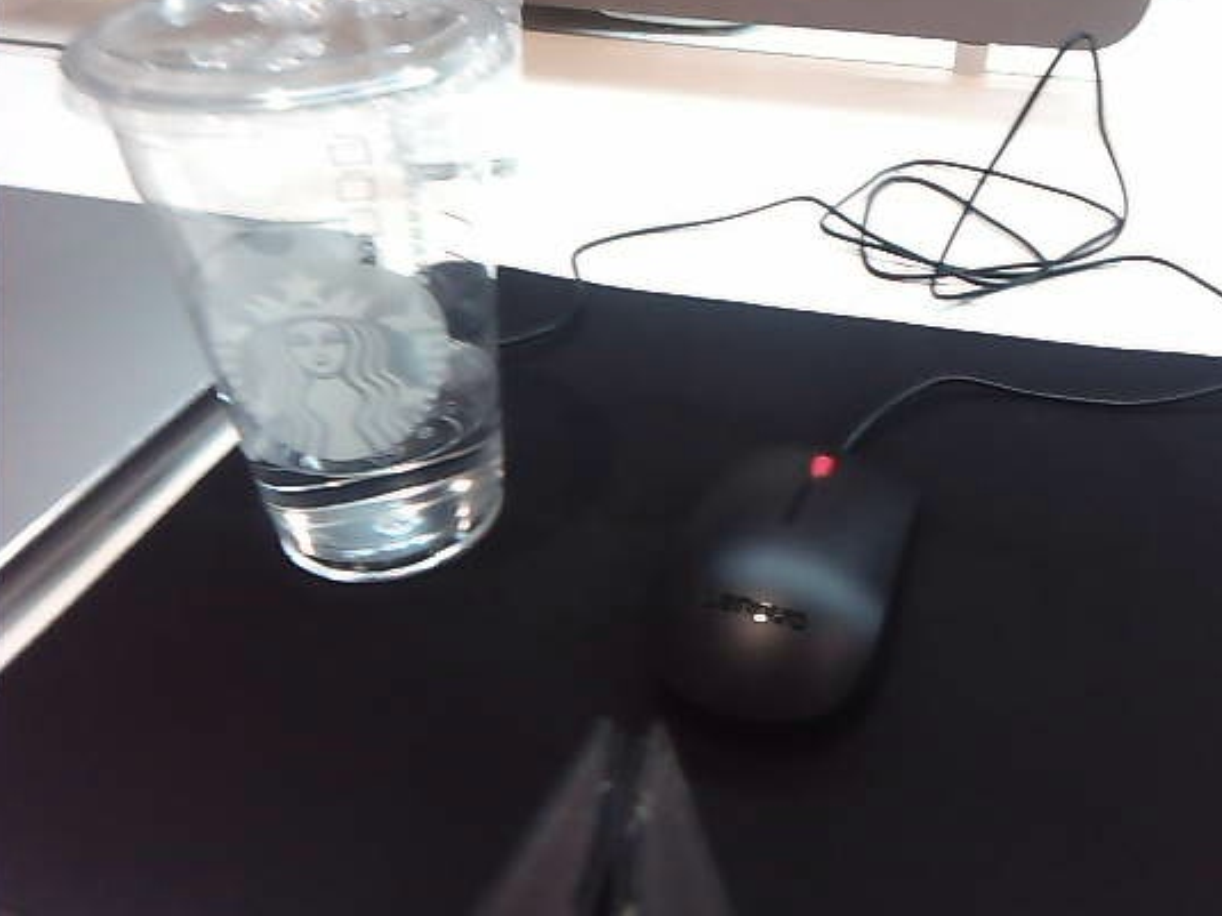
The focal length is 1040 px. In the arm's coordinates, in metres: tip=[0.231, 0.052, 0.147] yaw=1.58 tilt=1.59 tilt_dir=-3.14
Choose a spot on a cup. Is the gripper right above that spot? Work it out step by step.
Cup: at (300, 103)
Spot straight below the gripper: below the image
Gap right in the image ≈ -0.081 m
Gap up in the image ≈ 0.141 m
Image right, in the arm's axes = (cos(yaw), sin(yaw)) = (cos(1.58), sin(1.58)) = (-0.009, 1.000)
Image up, in the arm's axes = (-sin(yaw), cos(yaw)) = (-1.000, -0.009)
Move = gap right * image right + gap up * image up = -0.081 * (-0.009, 1.000) + 0.141 * (-1.000, -0.009) = (-0.140, -0.082) m
Target = tip + move = (0.231, 0.052) + (-0.140, -0.082) = (0.091, -0.030) m
Length of the move = sqrt((-0.140)^2 + (-0.082)^2) = 0.162 m
Lined up (within 0.02 m)? 0.162 >= 0.02, so no
